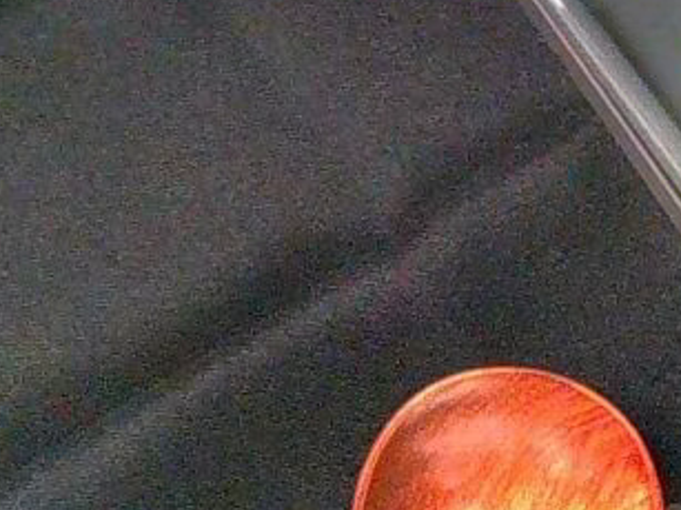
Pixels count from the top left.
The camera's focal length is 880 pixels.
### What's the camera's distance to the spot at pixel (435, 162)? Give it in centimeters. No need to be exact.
~22 cm.

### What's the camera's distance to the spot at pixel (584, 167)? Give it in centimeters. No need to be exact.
~22 cm.

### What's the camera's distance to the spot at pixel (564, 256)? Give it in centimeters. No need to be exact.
~21 cm.

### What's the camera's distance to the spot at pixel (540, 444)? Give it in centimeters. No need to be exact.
~18 cm.

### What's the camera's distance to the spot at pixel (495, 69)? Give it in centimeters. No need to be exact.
~23 cm.

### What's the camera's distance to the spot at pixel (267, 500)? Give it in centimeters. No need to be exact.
~20 cm.

